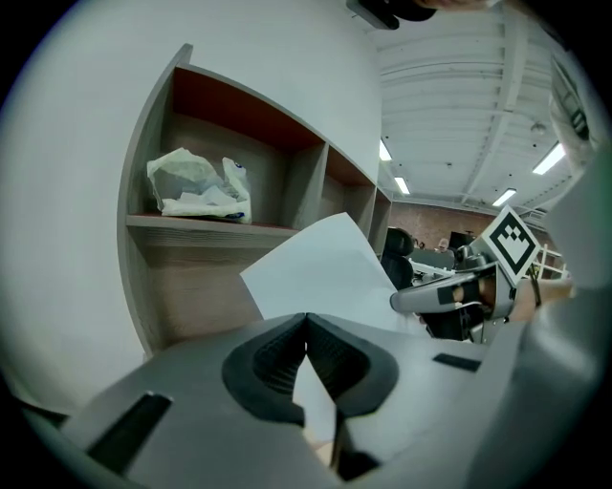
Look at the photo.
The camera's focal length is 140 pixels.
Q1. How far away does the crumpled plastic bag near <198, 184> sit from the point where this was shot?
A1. roughly 160 mm

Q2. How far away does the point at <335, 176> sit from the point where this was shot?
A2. roughly 482 mm

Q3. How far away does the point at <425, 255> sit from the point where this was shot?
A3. roughly 2095 mm

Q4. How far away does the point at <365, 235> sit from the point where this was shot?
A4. roughly 523 mm

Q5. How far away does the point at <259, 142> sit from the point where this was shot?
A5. roughly 303 mm

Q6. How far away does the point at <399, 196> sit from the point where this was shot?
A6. roughly 4496 mm

